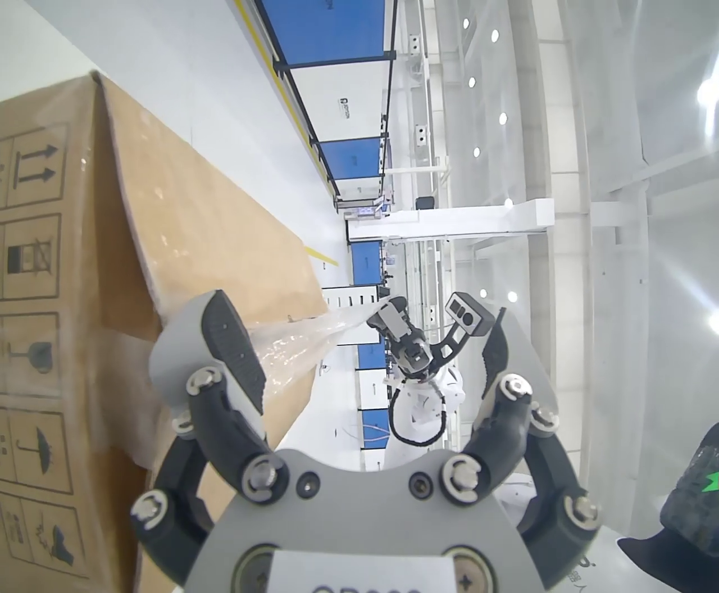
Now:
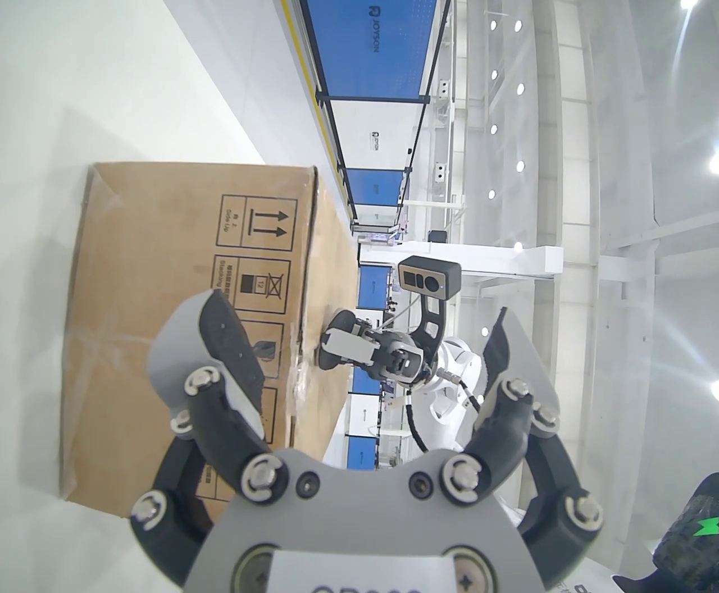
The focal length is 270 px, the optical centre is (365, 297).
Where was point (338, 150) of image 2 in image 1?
[307, 123]
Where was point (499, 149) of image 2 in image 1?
[480, 103]
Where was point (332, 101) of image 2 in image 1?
[293, 70]
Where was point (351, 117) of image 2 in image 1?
[315, 85]
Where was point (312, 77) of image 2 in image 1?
[266, 46]
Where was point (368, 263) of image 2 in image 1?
[357, 240]
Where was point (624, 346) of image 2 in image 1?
[621, 292]
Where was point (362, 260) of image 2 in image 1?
[351, 238]
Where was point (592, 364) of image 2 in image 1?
[591, 313]
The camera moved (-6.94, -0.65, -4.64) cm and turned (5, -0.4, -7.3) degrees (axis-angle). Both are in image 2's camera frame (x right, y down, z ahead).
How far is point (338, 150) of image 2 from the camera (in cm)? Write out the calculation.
Match in image 1: (307, 123)
Lens distortion: small
Without the rotation = (307, 123) rotated by (-5, 0.4, 7.3) degrees = (332, 149)
Shift in x = 332 - 338 = -6 px, too small to triangulate
Depth ≈ 368.2 cm
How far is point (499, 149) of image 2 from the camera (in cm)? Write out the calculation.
Match in image 1: (480, 103)
Lens distortion: small
Without the rotation = (480, 103) rotated by (-5, 0.4, 7.3) degrees = (497, 151)
Shift in x = 497 - 499 = -2 px, too small to triangulate
Depth ≈ 721.8 cm
